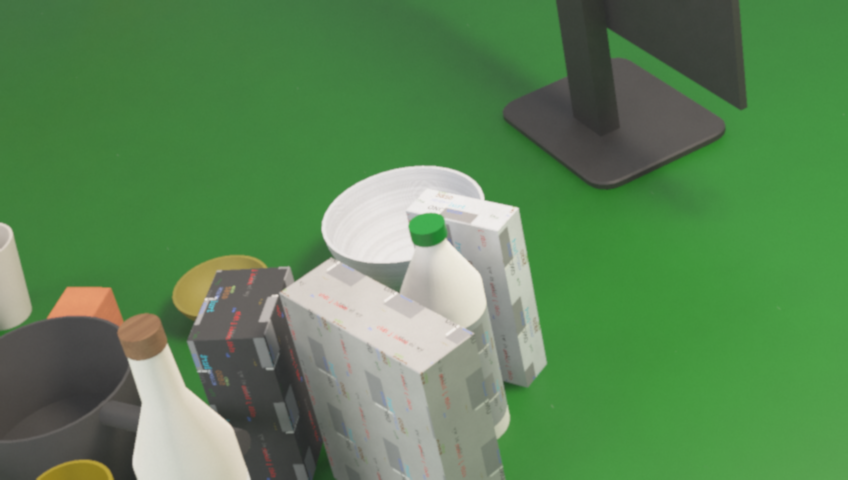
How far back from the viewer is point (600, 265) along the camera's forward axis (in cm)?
155.3

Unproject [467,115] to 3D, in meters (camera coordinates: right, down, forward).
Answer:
(0.050, -0.142, 1.826)

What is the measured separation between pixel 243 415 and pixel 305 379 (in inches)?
2.61

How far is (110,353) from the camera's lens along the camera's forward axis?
148.9 cm

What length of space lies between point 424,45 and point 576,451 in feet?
2.514

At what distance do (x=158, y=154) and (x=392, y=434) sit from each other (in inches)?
29.40

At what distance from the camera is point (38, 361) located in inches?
59.15

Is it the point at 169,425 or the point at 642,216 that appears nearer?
the point at 169,425

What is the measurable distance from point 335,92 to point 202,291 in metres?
0.399

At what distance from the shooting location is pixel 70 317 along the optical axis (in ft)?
4.854

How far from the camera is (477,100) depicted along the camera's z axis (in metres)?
1.849

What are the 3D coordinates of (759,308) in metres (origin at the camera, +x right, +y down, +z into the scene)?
(0.306, 0.062, 1.458)

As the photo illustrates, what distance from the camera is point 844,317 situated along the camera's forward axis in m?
1.426

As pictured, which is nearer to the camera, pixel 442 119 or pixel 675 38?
pixel 675 38

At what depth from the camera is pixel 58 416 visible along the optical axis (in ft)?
4.959

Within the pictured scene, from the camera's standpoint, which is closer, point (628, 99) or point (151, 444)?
point (151, 444)

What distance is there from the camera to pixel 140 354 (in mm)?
1088
